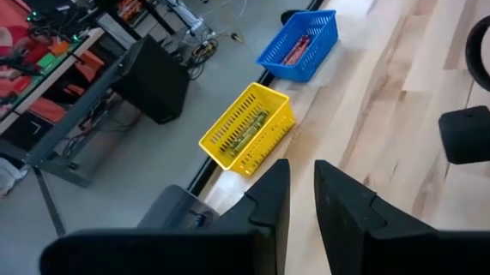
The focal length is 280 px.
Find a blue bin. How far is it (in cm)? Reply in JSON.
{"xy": [313, 23], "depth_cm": 58.2}
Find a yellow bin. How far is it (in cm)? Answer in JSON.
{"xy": [260, 98], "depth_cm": 52.9}
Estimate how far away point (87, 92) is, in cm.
255.8
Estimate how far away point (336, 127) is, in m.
0.434
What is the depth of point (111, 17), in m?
2.952
